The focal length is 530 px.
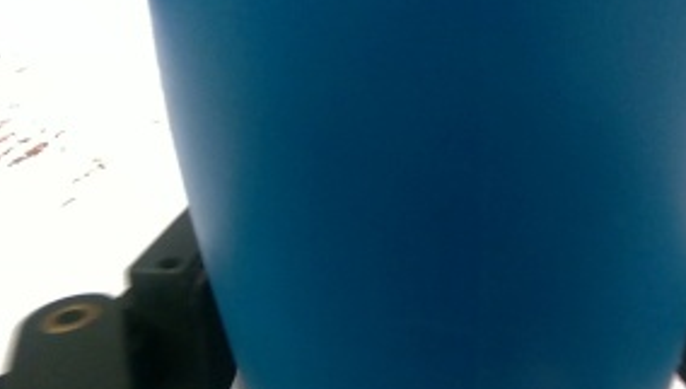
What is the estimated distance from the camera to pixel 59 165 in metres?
0.269

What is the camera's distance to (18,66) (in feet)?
1.209

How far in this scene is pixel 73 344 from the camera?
0.217ft

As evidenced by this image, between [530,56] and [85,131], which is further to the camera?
[85,131]

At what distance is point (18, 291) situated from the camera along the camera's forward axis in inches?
8.08

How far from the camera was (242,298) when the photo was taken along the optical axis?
0.063 m

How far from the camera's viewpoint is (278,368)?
0.064 meters

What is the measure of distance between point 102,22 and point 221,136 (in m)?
0.423

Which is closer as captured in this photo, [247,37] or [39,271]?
[247,37]

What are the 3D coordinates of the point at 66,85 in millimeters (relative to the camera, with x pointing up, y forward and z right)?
(67, 337, -168)

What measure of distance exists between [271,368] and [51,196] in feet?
0.724

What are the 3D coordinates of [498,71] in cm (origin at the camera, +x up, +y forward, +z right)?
(0.9, 3.8, 1.2)

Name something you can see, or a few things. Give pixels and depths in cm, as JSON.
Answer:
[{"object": "blue bottle", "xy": [452, 163], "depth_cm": 4.2}]

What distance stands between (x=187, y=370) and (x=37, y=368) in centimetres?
2.1

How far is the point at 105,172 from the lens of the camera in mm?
259

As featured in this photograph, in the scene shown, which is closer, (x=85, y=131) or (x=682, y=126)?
(x=682, y=126)

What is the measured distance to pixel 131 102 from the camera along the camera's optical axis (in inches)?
12.27

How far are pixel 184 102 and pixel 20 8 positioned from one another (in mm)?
504
